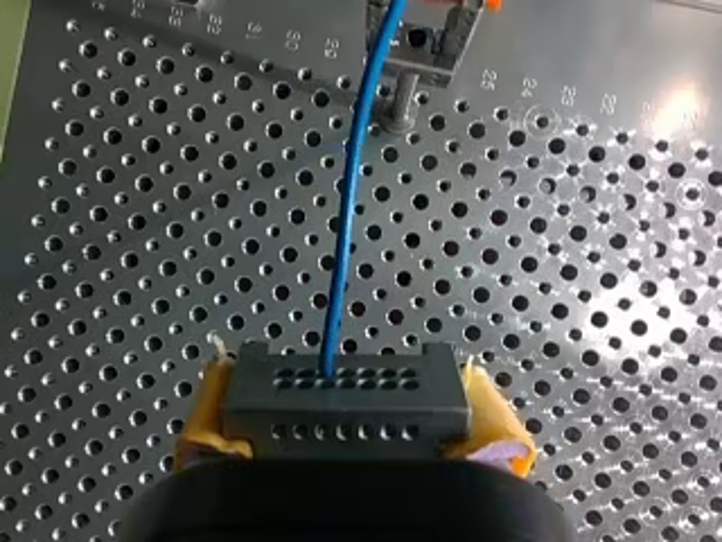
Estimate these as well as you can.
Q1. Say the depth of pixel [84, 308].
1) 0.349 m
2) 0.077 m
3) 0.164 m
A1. 1)

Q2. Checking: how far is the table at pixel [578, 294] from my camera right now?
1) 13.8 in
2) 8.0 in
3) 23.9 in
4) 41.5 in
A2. 1)

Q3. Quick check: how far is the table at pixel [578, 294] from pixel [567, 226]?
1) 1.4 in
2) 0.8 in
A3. 1)

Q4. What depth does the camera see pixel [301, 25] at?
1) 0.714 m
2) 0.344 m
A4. 2)

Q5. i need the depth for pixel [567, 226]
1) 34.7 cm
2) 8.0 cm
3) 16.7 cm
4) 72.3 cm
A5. 1)

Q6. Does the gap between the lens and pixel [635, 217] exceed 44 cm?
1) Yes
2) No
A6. 2)

